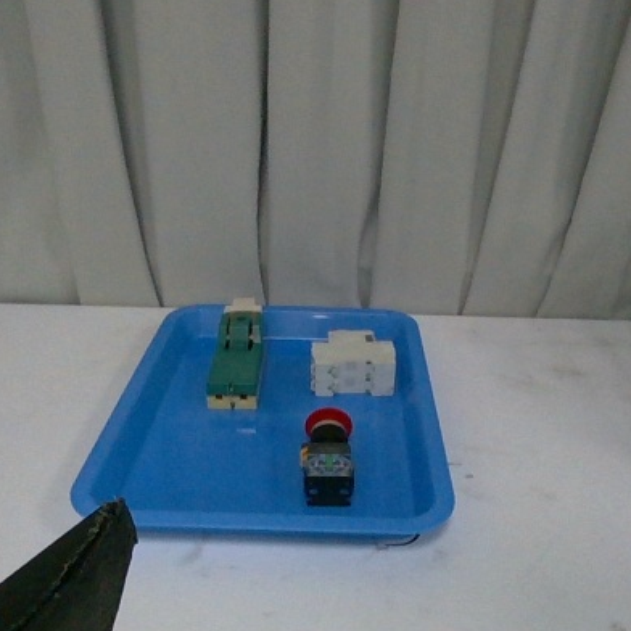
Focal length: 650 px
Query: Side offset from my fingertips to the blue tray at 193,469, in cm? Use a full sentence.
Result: The left/right displacement of the blue tray at 193,469 relative to the tool tip is 11.0 centimetres left.
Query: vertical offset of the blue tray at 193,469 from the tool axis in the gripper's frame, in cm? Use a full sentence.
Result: The up/down move of the end effector in its own frame that lines it up with the blue tray at 193,469 is 24.7 centimetres down.
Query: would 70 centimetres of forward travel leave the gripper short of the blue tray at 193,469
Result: No.
